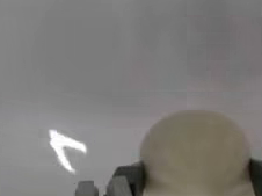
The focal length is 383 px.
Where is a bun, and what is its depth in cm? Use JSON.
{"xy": [195, 157], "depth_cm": 21.8}
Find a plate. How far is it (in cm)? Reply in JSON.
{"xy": [49, 43], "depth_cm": 29.7}
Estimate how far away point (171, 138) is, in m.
0.222
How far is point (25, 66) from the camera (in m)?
0.295
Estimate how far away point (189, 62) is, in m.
0.308
